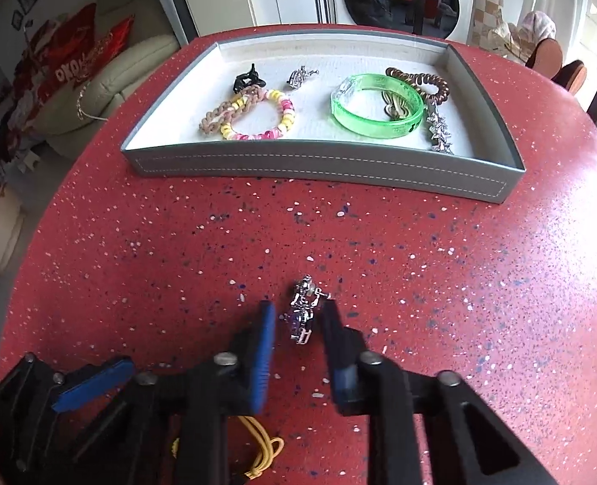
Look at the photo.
The estimated depth of the grey jewelry tray located at column 316, row 169 from the camera is 16 centimeters.
Along the camera's viewing axis, point column 362, row 54 is 25 centimeters out.
From the viewpoint of this photo, point column 81, row 180 is 23 centimeters away.
